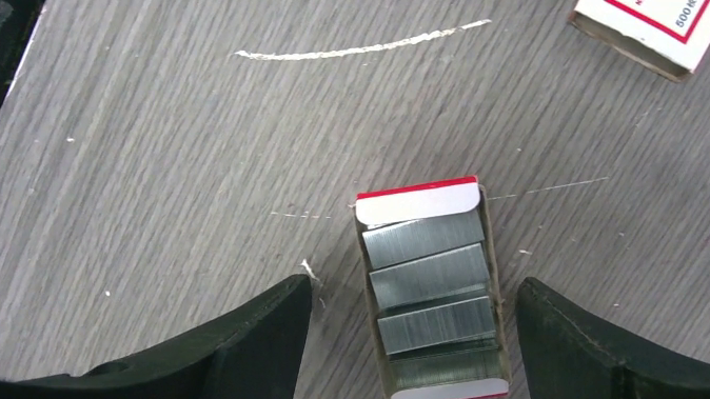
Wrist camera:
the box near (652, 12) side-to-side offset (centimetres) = right 7
